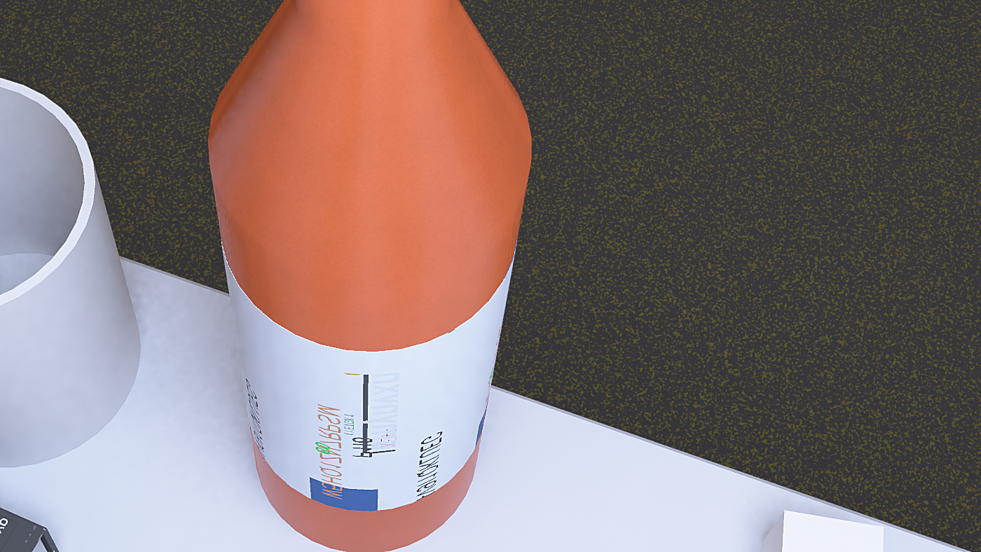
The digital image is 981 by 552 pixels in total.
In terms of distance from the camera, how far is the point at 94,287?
45.2 centimetres

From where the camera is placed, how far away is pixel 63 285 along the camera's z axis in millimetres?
431

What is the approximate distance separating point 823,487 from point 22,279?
0.962 metres

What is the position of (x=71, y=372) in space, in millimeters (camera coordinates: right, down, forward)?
(-130, 30, 468)

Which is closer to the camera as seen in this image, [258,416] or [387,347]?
[387,347]

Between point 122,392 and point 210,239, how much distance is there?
93.3 centimetres

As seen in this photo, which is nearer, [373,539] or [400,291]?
[400,291]

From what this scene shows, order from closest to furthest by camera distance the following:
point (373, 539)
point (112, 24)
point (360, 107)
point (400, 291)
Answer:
1. point (360, 107)
2. point (400, 291)
3. point (373, 539)
4. point (112, 24)

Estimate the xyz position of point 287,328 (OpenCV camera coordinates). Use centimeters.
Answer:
(-5.0, 1.3, 36.8)

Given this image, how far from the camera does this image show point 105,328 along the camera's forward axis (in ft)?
1.554

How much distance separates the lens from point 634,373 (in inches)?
54.96

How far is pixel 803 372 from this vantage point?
141.0cm

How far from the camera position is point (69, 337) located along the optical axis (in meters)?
0.453

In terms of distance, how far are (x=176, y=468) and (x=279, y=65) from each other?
0.753 feet

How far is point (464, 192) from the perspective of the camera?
13.08 inches

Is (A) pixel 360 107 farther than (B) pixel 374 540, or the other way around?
(B) pixel 374 540

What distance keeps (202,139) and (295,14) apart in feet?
3.953

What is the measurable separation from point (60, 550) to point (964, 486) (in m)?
1.049

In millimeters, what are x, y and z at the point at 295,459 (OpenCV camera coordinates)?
(-57, 54, 442)

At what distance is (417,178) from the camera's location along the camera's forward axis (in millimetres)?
323

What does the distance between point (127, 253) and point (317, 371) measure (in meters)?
1.078

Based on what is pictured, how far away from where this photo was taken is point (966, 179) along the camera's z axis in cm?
153.3

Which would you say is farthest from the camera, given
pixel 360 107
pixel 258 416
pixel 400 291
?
pixel 258 416
